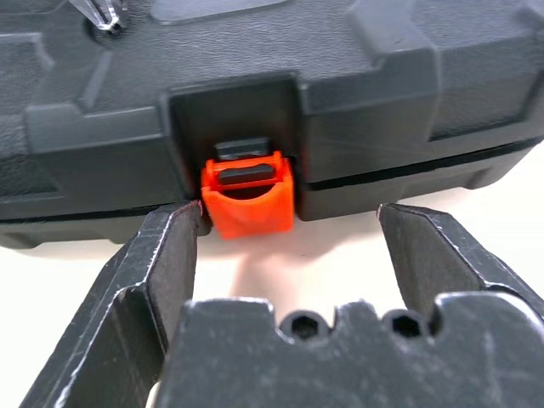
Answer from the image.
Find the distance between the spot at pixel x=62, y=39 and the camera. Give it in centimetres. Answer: 10.7 cm
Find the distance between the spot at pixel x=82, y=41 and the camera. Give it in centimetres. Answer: 10.5 cm
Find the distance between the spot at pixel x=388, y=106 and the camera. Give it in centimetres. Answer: 8.3 cm
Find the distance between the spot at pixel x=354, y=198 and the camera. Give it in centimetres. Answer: 11.5 cm
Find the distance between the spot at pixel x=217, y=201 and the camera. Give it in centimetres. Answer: 9.8 cm
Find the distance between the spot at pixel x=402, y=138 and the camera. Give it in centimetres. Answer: 9.2 cm
